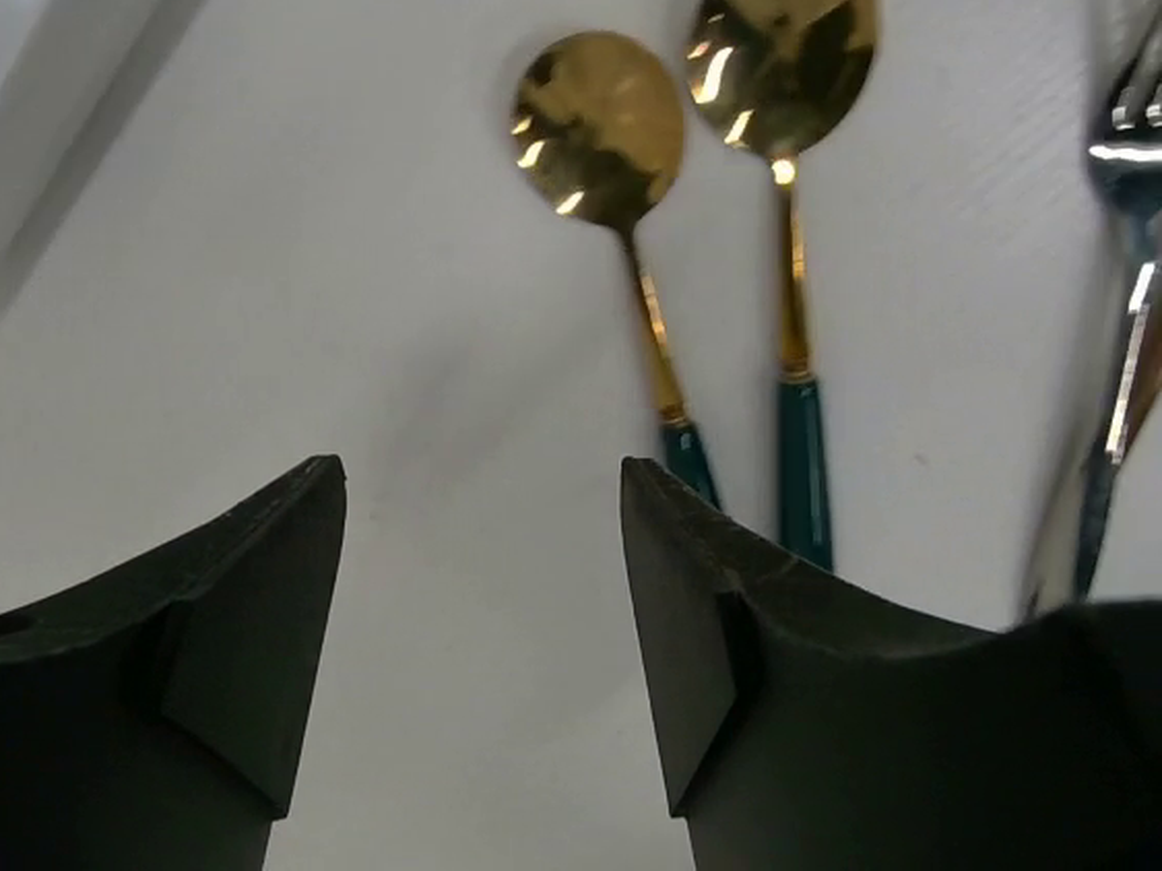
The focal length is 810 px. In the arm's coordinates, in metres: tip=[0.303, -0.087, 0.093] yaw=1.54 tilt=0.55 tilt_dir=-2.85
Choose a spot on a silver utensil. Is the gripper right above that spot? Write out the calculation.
Silver utensil: pixel (1132, 294)
Spot straight below the gripper: (539, 343)
Error right in the picture ≈ 0.141 m
Error up in the picture ≈ 0.021 m
Picture right, in the arm's axes = (cos(yaw), sin(yaw)) = (cos(1.54), sin(1.54)) = (0.031, 1.000)
Picture up, in the arm's axes = (-sin(yaw), cos(yaw)) = (-1.000, 0.031)
Move = error right · picture right + error up · picture up = 0.141 · (0.031, 1.000) + 0.021 · (-1.000, 0.031) = (-0.017, 0.142) m
New position = tip + move = (0.303, -0.087) + (-0.017, 0.142) = (0.286, 0.055) m
Length of the move = √((-0.017)² + 0.142²) = 0.143 m
Lined up (within 0.02 m)? 0.143 ≥ 0.02, so no
